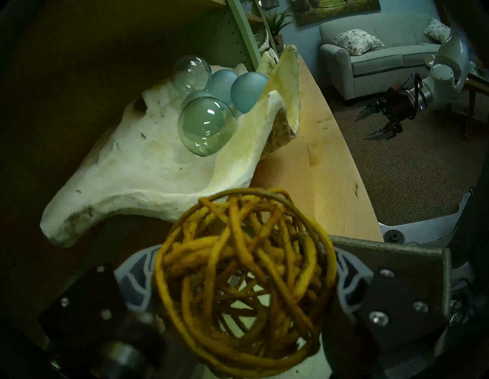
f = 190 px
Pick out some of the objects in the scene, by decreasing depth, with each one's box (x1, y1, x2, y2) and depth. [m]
1. green potted plant: [266, 7, 292, 52]; 1.745 m
2. patterned throw pillow: [333, 29, 385, 56]; 1.613 m
3. frosted blue glass ball: [206, 69, 238, 105]; 0.430 m
4. clear glass ball: [172, 55, 212, 94]; 0.399 m
5. frosted blue glass ball: [181, 90, 215, 111]; 0.383 m
6. frosted blue glass ball: [231, 72, 268, 113]; 0.348 m
7. clear glass ball: [178, 96, 237, 156]; 0.309 m
8. brown wooden table: [251, 57, 383, 241]; 0.299 m

